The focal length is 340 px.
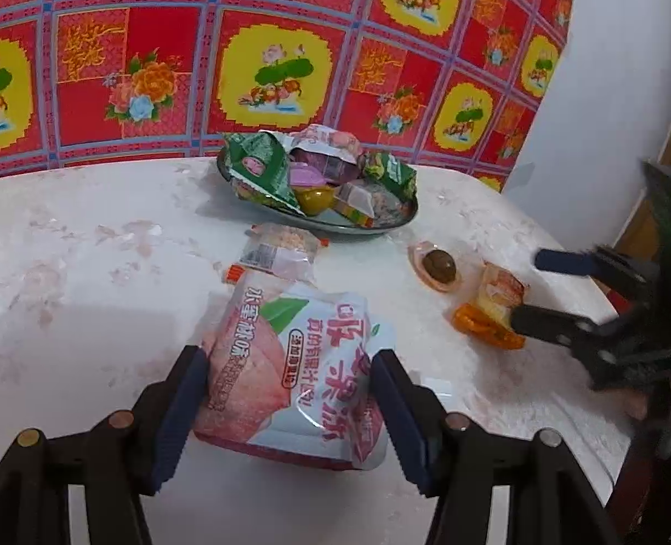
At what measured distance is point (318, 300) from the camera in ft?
0.430

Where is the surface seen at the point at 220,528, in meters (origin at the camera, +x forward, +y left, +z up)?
(0.089, 0.037, -0.092)

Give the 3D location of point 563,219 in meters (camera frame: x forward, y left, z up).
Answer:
(0.930, -0.775, 0.170)

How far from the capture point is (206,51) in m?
0.235

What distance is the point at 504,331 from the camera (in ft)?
0.642

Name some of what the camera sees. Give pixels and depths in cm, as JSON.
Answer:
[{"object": "table", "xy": [54, 277], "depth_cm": 13.7}, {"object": "peach jelly pouch", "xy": [295, 370], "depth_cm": 11.1}]

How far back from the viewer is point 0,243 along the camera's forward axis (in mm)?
135

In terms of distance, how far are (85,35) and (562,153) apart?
91.0 cm

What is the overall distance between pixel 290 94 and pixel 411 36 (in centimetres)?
16.3

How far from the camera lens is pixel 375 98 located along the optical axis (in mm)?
353

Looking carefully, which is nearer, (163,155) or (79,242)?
(79,242)

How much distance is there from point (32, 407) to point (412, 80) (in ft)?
1.487

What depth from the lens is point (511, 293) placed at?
21.7cm

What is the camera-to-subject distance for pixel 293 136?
298 mm

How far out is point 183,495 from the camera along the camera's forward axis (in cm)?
9.3

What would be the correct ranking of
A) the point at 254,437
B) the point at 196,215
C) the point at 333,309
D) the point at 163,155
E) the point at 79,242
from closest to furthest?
the point at 254,437 → the point at 333,309 → the point at 79,242 → the point at 196,215 → the point at 163,155

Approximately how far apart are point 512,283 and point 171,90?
1.076 ft
